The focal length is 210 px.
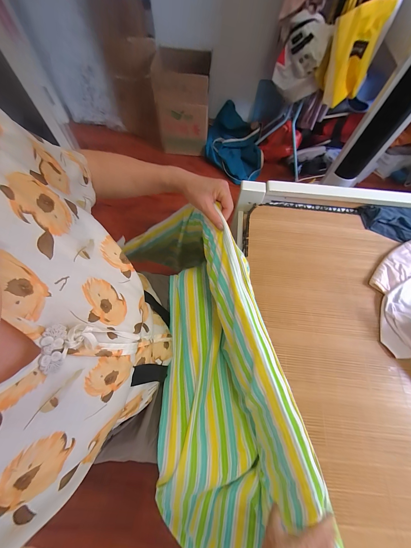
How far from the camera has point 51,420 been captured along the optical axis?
208 millimetres

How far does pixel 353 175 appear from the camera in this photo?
114.1 cm

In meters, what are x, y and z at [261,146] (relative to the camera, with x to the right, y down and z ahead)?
(0.381, -0.868, 1.407)

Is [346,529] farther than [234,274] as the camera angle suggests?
Yes

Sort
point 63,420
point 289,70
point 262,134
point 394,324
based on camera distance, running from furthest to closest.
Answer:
point 262,134 → point 289,70 → point 394,324 → point 63,420

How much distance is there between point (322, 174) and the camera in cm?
143.4

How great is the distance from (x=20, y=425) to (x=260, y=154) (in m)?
1.679

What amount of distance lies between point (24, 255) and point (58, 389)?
0.463ft

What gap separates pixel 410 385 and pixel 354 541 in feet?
1.347

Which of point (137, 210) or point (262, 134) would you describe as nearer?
point (137, 210)

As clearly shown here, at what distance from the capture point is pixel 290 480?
1.190 ft

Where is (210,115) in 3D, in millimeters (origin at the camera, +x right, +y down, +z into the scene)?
(36, -1169, 1525)

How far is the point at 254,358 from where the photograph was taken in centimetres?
37.2

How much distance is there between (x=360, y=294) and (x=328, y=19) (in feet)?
3.708

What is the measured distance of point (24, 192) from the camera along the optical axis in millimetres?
208

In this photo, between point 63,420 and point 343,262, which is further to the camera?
point 343,262

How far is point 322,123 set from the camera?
54.88 inches

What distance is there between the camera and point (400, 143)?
1.351 metres

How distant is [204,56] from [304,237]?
1328 millimetres

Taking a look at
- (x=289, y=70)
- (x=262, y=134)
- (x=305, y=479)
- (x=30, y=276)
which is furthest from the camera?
(x=262, y=134)

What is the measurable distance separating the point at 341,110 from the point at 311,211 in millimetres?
1019

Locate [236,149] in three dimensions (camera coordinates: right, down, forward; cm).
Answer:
(21.5, -85.9, 143.1)

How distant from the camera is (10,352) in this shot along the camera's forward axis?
196 millimetres
